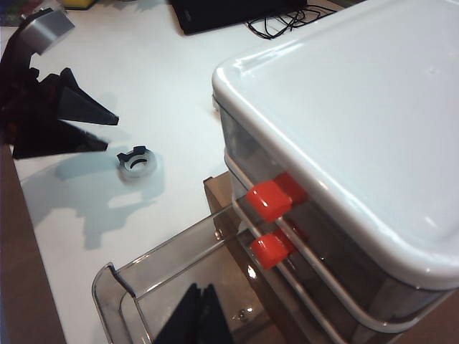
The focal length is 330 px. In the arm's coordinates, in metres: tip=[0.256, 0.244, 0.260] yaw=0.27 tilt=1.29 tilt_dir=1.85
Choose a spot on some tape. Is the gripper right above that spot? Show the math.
Tape: pixel (138, 163)
Spot straight below the gripper: below the image
Error right in the image ≈ -0.140 m
Error up in the image ≈ 0.274 m
Image right, in the arm's axes = (cos(yaw), sin(yaw)) = (cos(0.27), sin(0.27)) = (0.964, 0.267)
Image up, in the arm's axes = (-sin(yaw), cos(yaw)) = (-0.267, 0.964)
Move = error right · image right + error up · image up = -0.140 · (0.964, 0.267) + 0.274 · (-0.267, 0.964) = (-0.208, 0.227) m
Target = tip + move = (0.256, 0.244) + (-0.208, 0.227) = (0.048, 0.471) m
Length of the move = √((-0.208)² + 0.227²) = 0.308 m
Lined up (within 0.02 m)? 0.308 ≥ 0.02, so no
